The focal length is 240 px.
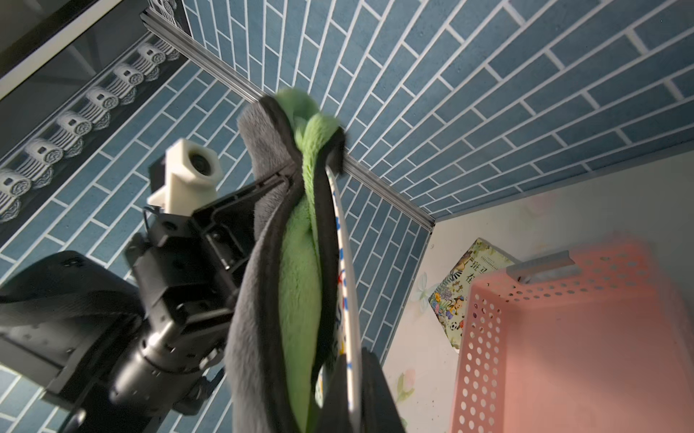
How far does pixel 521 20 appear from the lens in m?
0.316

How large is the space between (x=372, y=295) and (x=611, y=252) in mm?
534

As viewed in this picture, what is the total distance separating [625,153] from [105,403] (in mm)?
671

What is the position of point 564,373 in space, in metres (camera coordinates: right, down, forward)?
(0.271, 0.177, 0.308)

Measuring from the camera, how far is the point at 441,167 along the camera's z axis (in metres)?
0.602

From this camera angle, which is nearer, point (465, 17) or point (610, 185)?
point (465, 17)

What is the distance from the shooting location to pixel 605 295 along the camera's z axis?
311mm

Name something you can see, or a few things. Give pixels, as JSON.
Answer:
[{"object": "booklet", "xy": [462, 285]}, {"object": "cloth", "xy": [300, 285]}]

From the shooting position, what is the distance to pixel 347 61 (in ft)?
1.573

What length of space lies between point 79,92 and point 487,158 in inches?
35.22

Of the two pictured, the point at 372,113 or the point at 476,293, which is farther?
the point at 372,113

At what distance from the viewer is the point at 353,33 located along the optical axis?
0.428m

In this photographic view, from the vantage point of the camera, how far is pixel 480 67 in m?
0.382

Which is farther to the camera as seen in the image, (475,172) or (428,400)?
(475,172)

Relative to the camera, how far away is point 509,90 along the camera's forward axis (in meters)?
0.391

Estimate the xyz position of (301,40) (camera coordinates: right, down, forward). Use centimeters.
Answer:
(-9.8, -34.3, 48.7)

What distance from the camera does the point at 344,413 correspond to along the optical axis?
6.6 centimetres

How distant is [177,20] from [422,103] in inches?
24.20
